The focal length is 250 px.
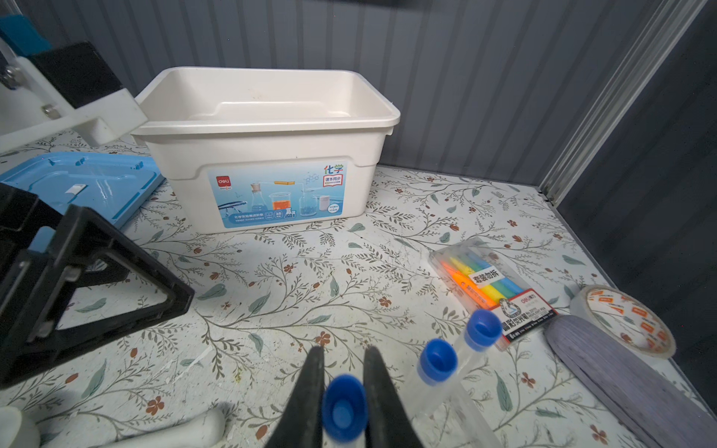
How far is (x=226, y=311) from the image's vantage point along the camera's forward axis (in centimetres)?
30.0

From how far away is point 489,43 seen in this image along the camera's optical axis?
453 millimetres

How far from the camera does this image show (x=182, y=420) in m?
0.225

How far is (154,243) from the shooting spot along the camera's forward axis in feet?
1.202

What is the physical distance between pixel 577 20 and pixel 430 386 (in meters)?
0.600

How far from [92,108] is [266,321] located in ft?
0.776

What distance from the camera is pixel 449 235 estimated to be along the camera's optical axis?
16.77 inches

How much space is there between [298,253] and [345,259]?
7.1 centimetres

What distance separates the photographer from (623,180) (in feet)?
1.464

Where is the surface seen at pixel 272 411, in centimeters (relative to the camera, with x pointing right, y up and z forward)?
(-6.8, -16.9, 23.4)

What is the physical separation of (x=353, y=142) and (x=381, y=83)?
0.255 meters

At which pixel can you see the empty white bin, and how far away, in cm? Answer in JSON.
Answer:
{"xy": [267, 128], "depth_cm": 28.1}

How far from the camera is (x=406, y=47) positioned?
473mm

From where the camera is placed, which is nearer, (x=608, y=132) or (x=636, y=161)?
(x=636, y=161)

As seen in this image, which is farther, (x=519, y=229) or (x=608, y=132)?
(x=608, y=132)

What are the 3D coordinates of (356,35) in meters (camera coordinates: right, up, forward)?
(0.021, 0.322, 0.473)

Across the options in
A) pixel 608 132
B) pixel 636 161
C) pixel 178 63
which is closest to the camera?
pixel 636 161

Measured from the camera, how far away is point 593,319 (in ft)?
0.988
